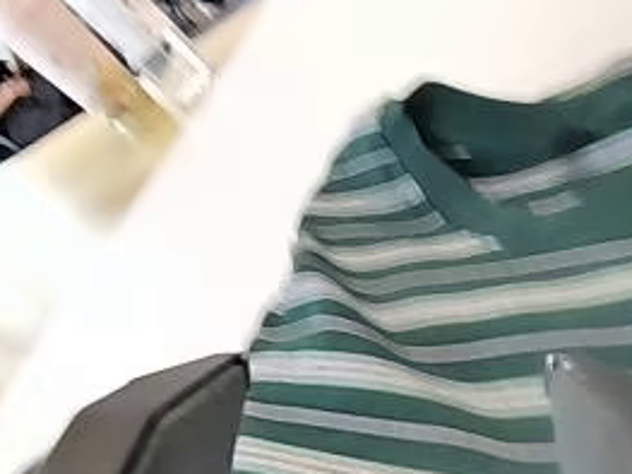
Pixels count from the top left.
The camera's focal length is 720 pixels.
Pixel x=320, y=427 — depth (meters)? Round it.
Roughly 0.23 m from the viewpoint.
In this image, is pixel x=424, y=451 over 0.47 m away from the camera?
No.
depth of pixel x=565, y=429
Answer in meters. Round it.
Depth: 0.09 m.
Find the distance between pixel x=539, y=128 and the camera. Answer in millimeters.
Approximately 288 mm.
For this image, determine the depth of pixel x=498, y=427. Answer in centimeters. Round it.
Roughly 21 cm.
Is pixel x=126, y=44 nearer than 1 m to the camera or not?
Yes.
